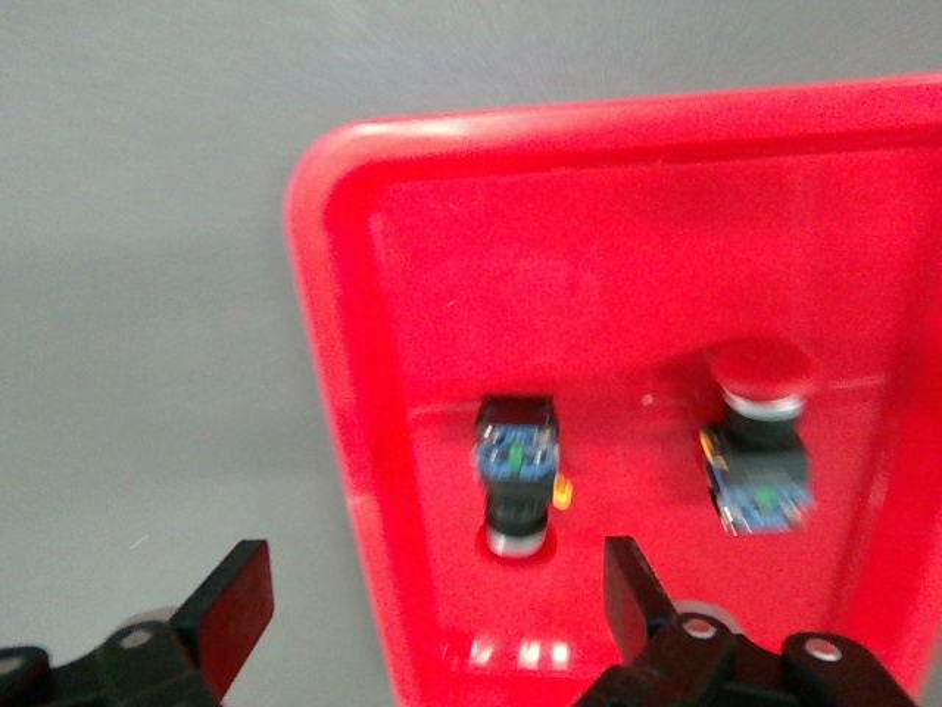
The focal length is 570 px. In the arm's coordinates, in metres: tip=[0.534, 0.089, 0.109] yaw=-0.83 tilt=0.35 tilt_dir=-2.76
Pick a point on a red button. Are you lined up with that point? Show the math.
Red button: at (757, 368)
Going straight down, the gripper lands at: (472, 439)
Gap right in the image ≈ 0.111 m
Gap up in the image ≈ 0.028 m
Image right, in the arm's axes = (cos(yaw), sin(yaw)) = (cos(-0.83), sin(-0.83)) = (0.675, -0.738)
Image up, in the arm's axes = (-sin(yaw), cos(yaw)) = (0.738, 0.675)
Move = gap right × image right + gap up × image up = 0.111 × (0.675, -0.738) + 0.028 × (0.738, 0.675) = (0.096, -0.063) m
New position = tip + move = (0.534, 0.089) + (0.096, -0.063) = (0.630, 0.026) m
Length of the move = √(0.096² + (-0.063)²) = 0.115 m
Lined up (within 0.02 m)? 0.115 ≥ 0.02, so no
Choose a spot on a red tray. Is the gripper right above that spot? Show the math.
Red tray: at (564, 251)
Going straight down, the gripper lands at: (472, 439)
Gap right in the image ≈ 0.034 m
Gap up in the image ≈ 0.072 m
Image right, in the arm's axes = (cos(yaw), sin(yaw)) = (cos(-0.83), sin(-0.83)) = (0.675, -0.738)
Image up, in the arm's axes = (-sin(yaw), cos(yaw)) = (0.738, 0.675)
Move = gap right × image right + gap up × image up = 0.034 × (0.675, -0.738) + 0.072 × (0.738, 0.675) = (0.076, 0.024) m
New position = tip + move = (0.534, 0.089) + (0.076, 0.024) = (0.610, 0.113) m
Length of the move = √(0.076² + 0.024²) = 0.080 m
Lined up (within 0.02 m)? 0.080 ≥ 0.02, so no
